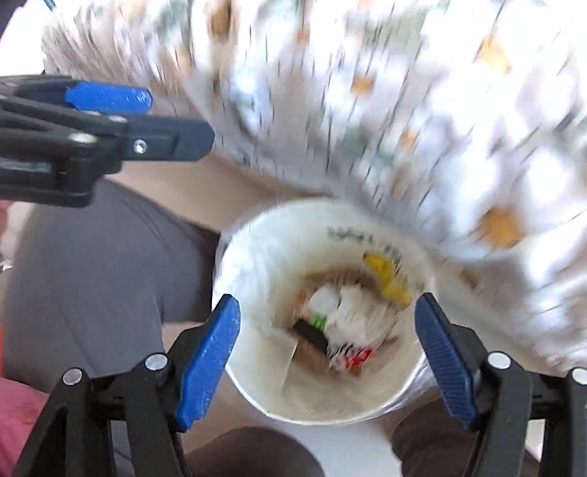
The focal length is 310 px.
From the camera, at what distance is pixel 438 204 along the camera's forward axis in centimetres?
13.6

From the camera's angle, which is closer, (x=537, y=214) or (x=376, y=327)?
(x=537, y=214)

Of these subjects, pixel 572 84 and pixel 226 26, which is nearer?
pixel 572 84

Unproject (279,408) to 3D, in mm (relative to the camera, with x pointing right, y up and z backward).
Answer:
(-19, -179, -293)

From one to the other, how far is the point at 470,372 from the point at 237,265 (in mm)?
317

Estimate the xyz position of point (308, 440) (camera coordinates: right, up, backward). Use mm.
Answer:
(19, -396, -515)

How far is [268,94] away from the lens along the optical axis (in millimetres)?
174

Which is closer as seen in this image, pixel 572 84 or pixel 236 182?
pixel 572 84

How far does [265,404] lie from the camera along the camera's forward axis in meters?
0.293

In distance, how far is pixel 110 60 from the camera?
11.14 inches

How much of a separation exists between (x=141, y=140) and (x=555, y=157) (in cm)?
16.2

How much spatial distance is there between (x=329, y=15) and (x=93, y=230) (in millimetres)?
257

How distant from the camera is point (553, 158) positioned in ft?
0.288

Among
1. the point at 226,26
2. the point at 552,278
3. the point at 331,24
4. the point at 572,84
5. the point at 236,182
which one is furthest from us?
the point at 236,182

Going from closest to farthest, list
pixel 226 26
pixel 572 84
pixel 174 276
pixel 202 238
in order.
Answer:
pixel 572 84
pixel 226 26
pixel 174 276
pixel 202 238

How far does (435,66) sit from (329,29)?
0.061 metres

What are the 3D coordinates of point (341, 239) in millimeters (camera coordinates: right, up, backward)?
(68, -1, -438)

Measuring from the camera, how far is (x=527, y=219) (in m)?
0.103

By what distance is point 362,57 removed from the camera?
12.8cm

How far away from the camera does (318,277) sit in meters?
0.583

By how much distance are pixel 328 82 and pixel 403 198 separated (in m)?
0.071

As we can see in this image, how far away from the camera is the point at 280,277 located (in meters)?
0.478

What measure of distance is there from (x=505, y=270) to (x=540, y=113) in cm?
7.9
